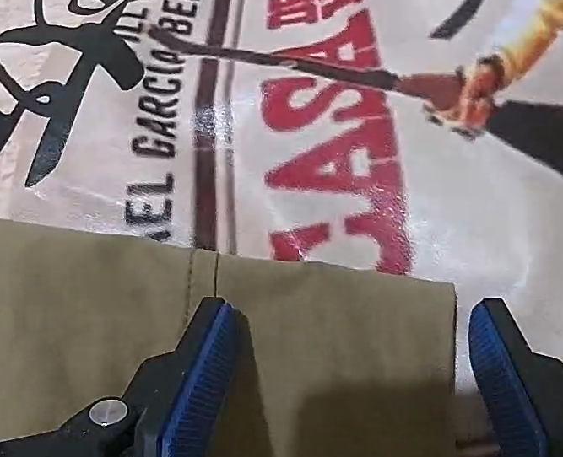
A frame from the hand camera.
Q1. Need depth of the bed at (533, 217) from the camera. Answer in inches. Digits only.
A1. 4.5

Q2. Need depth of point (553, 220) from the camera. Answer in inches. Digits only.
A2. 4.4

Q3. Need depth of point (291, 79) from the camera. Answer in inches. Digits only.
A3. 6.3

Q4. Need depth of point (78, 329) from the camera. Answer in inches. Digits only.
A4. 4.8

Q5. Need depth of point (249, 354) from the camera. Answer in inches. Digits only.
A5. 4.6

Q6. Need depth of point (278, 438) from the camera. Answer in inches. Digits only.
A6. 4.3

